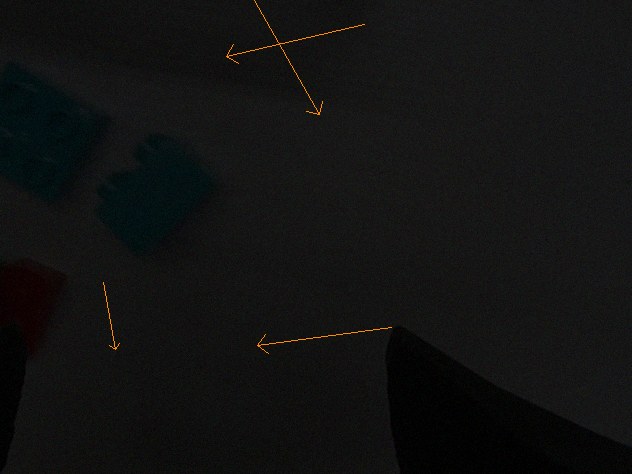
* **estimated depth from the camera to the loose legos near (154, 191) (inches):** 7.4
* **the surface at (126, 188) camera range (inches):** 7.4
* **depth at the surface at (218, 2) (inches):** 8.4
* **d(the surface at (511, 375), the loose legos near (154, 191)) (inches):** 5.4
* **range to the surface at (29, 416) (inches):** 8.9
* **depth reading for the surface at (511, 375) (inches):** 9.3
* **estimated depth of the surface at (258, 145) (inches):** 8.7
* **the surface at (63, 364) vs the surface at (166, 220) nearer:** surface at (166, 220)
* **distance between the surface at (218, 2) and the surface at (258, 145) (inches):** 1.8
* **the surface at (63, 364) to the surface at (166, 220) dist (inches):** 2.9
